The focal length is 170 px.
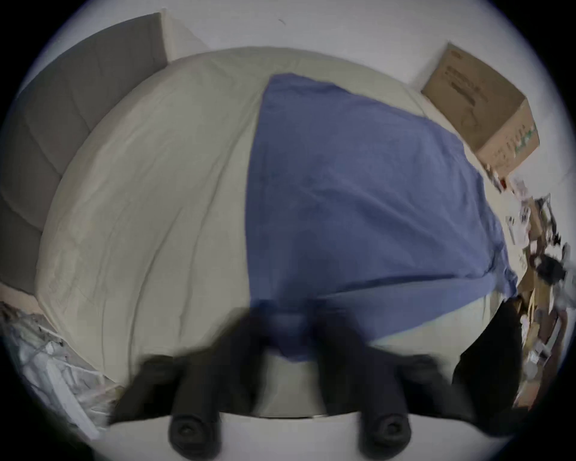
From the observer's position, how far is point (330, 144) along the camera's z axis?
17.7cm

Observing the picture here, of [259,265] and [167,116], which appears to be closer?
[259,265]

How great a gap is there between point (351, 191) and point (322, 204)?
0.035 metres

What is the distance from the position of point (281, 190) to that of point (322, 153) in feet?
0.215

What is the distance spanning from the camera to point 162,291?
10.6cm

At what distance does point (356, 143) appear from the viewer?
0.185 meters

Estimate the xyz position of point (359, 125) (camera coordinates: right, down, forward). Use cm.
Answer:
(10.4, -15.4, 20.2)

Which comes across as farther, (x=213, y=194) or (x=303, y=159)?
(x=303, y=159)

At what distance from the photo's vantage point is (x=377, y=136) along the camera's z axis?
200 millimetres

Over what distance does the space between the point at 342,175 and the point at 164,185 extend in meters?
0.181

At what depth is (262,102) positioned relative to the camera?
20.1 centimetres

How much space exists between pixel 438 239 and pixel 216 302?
0.237 metres

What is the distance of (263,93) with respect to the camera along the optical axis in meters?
0.213

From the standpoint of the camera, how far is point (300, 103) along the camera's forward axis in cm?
20.3

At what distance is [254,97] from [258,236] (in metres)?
0.227

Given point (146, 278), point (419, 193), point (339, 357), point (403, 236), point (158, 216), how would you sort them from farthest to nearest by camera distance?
point (419, 193)
point (403, 236)
point (158, 216)
point (146, 278)
point (339, 357)

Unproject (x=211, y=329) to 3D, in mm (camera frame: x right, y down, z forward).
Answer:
(-56, 72, 103)

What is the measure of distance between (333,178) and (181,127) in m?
0.207

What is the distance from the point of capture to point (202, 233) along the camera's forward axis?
0.128 metres

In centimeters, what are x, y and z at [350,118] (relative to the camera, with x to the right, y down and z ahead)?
(9.2, -16.7, 20.6)

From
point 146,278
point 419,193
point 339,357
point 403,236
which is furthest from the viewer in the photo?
point 419,193

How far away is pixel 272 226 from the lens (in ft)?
0.465

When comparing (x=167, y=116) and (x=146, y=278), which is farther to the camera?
(x=167, y=116)
